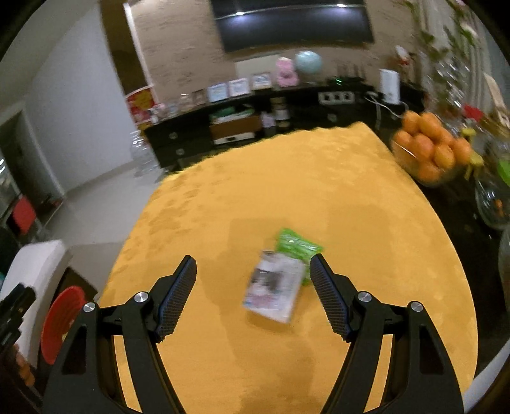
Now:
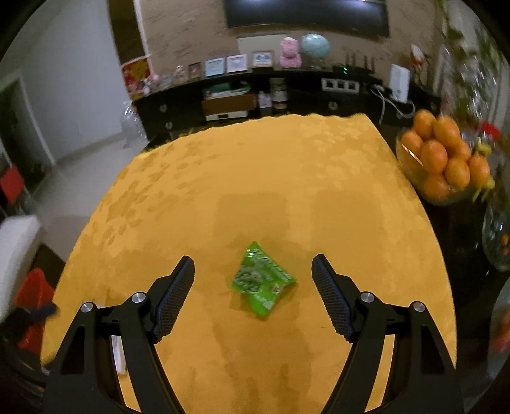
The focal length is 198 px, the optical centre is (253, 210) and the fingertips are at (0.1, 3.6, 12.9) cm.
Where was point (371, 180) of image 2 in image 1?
[376, 176]
